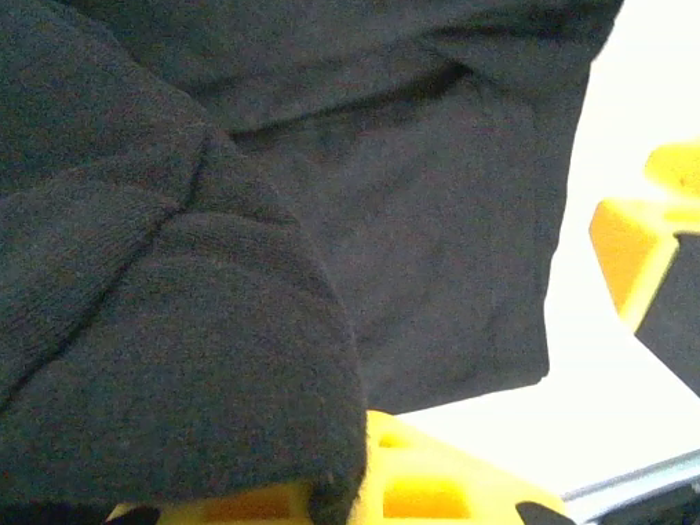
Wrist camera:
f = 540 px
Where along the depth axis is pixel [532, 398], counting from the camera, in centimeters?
31.2 cm

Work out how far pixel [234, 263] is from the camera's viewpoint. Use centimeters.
8.0 cm

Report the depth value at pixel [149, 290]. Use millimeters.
71 mm

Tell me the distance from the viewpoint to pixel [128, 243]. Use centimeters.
7.5 cm

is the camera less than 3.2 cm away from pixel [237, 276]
no

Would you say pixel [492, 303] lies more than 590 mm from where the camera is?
no

